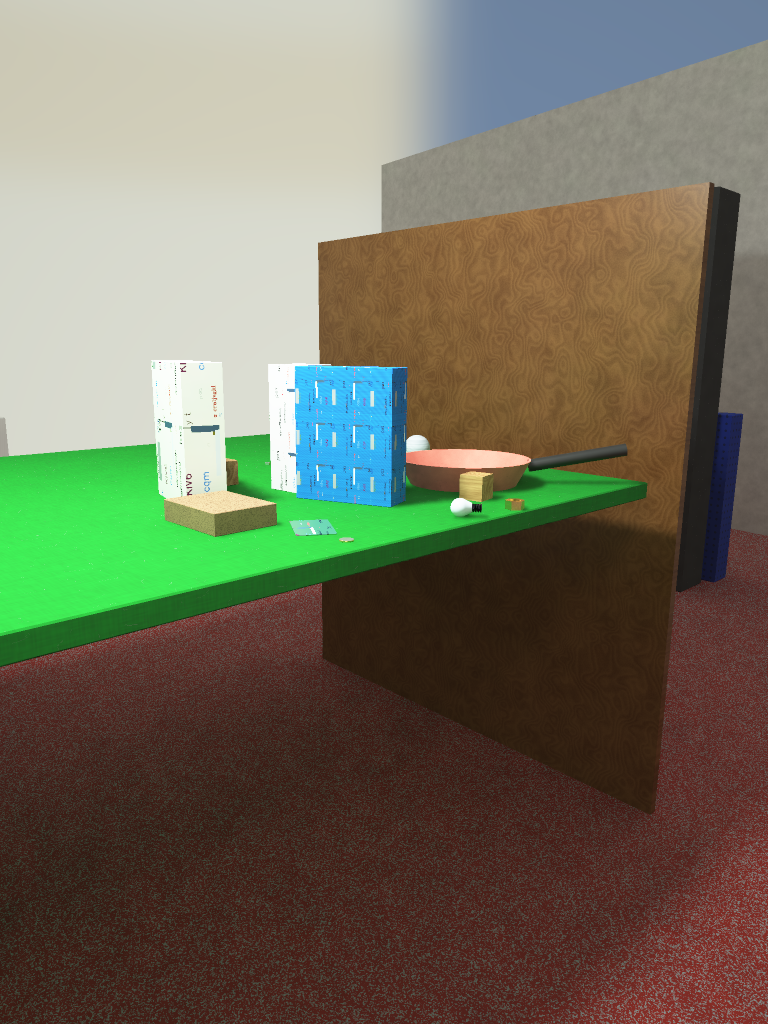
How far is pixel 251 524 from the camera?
0.98 m

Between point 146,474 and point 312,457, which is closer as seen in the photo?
point 312,457

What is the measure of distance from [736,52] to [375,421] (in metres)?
3.99

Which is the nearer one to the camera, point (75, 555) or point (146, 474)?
point (75, 555)

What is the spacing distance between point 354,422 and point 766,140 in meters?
3.76

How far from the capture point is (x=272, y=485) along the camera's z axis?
1274 mm

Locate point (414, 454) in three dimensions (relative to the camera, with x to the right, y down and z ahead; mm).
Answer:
(58, -109, 1415)

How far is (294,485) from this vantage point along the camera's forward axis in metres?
1.24

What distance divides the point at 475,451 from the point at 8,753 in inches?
53.39

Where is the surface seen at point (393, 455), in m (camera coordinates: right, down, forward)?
(0.014, -0.085, 1.121)

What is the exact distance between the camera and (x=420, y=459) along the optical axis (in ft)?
4.66

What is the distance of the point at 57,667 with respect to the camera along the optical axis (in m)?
2.31

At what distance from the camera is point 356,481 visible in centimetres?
114.7

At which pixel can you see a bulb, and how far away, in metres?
(464,507), 1.057 metres

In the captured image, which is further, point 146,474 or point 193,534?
point 146,474

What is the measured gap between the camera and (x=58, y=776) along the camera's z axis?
1722mm

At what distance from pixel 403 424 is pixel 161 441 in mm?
383

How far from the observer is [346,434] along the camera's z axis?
1.14 m
